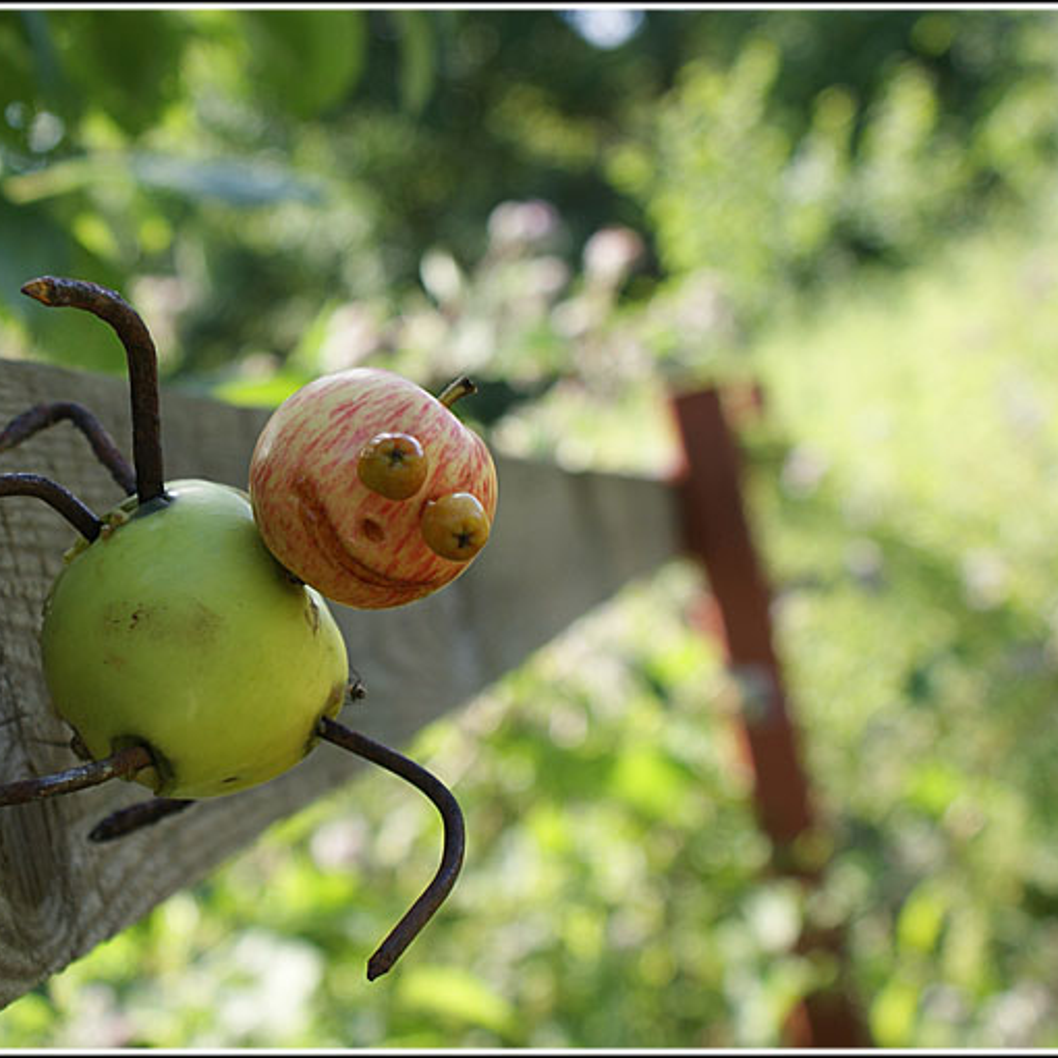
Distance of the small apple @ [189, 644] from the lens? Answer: Roughly 31.4cm from the viewpoint.
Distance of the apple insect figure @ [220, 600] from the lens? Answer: Roughly 31.9cm from the viewpoint.
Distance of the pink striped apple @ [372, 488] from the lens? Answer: Roughly 29.3cm from the viewpoint.
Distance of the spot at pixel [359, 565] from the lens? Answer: Roughly 30.7cm from the viewpoint.
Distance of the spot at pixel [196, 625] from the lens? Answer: Roughly 31.6cm from the viewpoint.
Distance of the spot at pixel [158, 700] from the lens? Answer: Roughly 31.5cm from the viewpoint.
